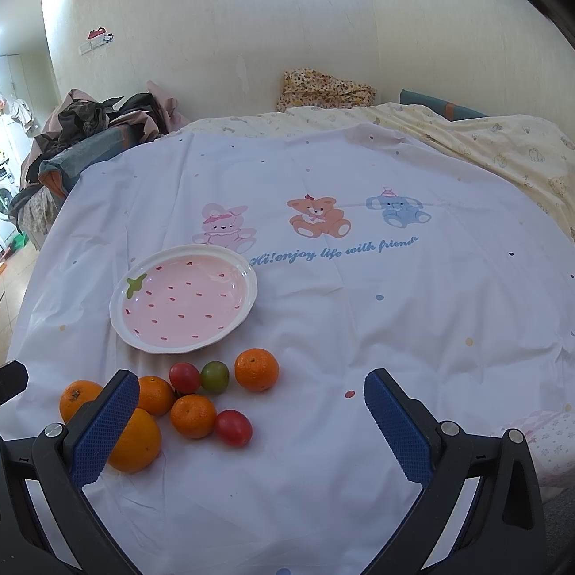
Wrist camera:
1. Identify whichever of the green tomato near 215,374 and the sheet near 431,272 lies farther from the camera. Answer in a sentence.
Seen from the camera, of the green tomato near 215,374 and the sheet near 431,272 the further one is the sheet.
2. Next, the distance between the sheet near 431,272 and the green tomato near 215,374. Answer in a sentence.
The distance from the sheet near 431,272 to the green tomato near 215,374 is 0.314 meters.
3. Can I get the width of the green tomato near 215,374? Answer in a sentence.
A gripper closing on the green tomato near 215,374 needs an opening of about 0.029 meters.
